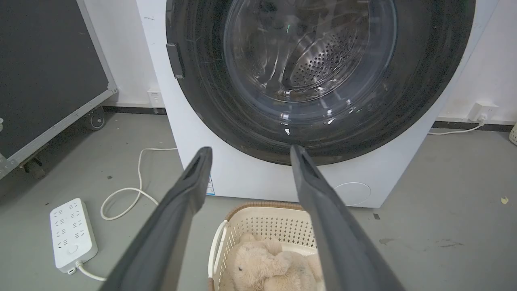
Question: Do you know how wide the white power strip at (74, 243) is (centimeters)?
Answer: around 11.0 centimeters

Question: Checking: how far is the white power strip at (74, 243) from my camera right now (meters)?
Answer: around 0.526 meters

